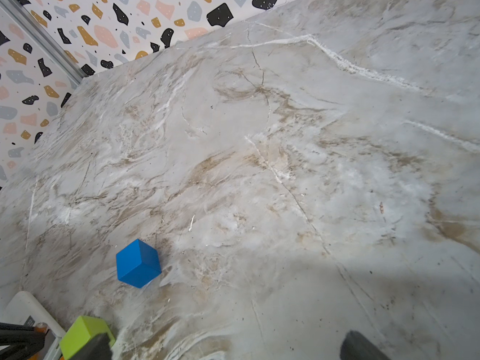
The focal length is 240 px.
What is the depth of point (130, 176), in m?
0.37
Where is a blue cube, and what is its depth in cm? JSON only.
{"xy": [137, 259], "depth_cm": 23.4}
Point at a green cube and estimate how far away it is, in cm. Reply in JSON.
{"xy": [87, 326], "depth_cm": 22.4}
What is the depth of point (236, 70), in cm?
37.9
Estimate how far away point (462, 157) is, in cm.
18.0
